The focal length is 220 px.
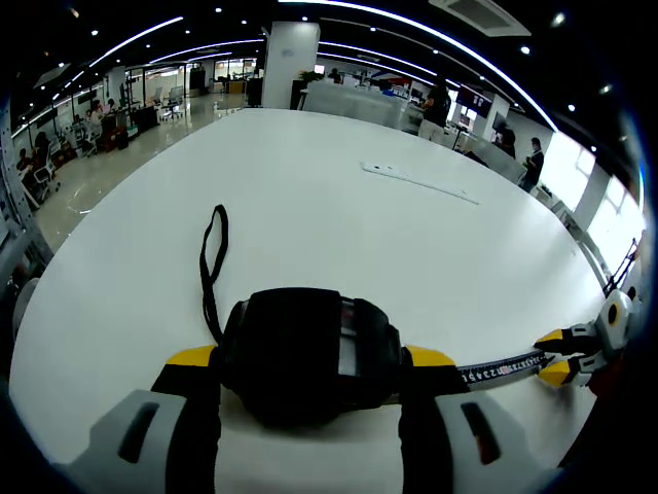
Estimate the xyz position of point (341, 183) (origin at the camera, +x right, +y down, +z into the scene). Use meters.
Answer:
(0.032, -0.102, 0.319)

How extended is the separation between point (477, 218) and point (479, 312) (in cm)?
24.3

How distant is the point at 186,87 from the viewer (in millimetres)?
3509

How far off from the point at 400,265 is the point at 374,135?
0.582 m

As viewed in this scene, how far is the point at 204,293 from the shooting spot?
0.142 m

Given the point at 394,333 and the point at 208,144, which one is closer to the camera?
the point at 394,333

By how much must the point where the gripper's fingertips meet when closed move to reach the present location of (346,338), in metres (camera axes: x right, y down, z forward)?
(0.005, -0.029, -0.048)

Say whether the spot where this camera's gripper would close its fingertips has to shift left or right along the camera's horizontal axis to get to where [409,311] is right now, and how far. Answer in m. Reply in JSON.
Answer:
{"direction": "right", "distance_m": 0.075}

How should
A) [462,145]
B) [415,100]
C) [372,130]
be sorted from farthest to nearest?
[415,100], [462,145], [372,130]

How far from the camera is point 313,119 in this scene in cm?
66.0

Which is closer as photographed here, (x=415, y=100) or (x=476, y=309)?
(x=476, y=309)

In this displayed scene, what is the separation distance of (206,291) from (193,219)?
11.6 cm

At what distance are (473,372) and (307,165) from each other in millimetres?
366

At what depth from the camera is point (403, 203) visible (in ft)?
1.013

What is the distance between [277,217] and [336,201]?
86mm

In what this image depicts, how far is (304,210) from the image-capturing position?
9.97 inches

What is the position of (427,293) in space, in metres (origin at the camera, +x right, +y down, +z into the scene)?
(0.104, 0.042, 0.191)

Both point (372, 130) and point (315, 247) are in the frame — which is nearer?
point (315, 247)

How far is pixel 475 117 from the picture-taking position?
7.924ft

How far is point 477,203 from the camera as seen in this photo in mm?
396

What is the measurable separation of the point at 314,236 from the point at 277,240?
3.9 cm

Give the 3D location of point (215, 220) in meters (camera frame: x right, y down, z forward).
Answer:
(-0.116, -0.033, 0.219)

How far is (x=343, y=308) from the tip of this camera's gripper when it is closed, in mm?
56

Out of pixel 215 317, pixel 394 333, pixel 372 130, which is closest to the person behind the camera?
pixel 394 333

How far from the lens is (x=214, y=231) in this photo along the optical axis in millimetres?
208

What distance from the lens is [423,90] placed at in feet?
14.289

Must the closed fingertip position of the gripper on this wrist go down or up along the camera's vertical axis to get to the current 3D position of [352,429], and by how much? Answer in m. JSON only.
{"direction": "down", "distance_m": 0.056}
